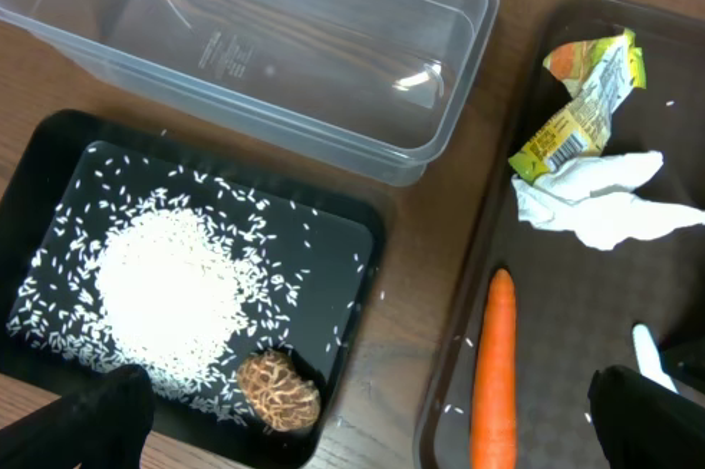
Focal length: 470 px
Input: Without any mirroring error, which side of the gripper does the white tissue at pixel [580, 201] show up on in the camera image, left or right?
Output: right
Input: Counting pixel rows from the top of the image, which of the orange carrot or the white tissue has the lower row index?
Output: the white tissue
